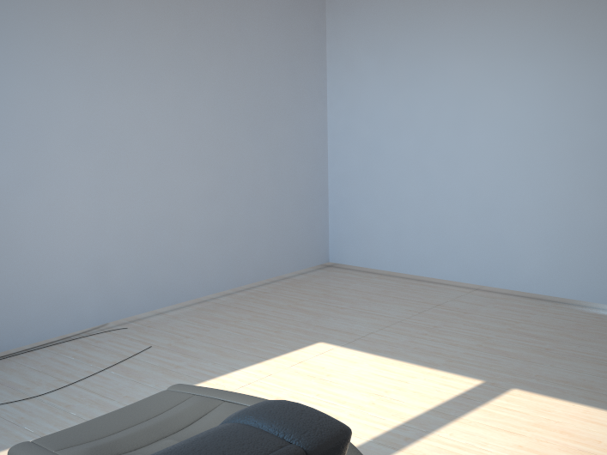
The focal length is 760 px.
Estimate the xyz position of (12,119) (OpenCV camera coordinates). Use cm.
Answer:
(-184, -68, 484)

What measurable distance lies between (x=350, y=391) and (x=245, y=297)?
7.39ft

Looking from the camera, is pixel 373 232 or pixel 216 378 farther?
pixel 373 232

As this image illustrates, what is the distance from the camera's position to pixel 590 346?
4930mm

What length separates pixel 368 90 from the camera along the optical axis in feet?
22.7

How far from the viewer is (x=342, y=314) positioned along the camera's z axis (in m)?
5.79

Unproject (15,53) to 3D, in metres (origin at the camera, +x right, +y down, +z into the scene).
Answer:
(-1.81, -1.10, 4.82)

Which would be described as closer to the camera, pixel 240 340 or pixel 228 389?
pixel 228 389

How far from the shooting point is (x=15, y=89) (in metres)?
4.84

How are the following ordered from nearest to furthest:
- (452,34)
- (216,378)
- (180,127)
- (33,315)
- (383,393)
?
(383,393)
(216,378)
(33,315)
(180,127)
(452,34)

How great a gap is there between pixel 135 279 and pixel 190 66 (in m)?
1.69

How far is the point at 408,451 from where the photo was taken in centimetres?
352

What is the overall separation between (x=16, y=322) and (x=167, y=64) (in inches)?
85.1

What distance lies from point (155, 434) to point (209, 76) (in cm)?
431

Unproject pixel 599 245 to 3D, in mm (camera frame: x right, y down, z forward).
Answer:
(2243, 133, 5731)

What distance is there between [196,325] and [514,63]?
3192mm

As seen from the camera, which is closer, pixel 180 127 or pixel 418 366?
pixel 418 366

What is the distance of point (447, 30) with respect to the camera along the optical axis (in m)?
6.31

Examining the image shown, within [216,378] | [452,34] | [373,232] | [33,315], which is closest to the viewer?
[216,378]

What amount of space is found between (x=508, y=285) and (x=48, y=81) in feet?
12.7

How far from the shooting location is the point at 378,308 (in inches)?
233

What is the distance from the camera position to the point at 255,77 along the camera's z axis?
6.47 m

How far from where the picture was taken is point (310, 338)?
17.1ft
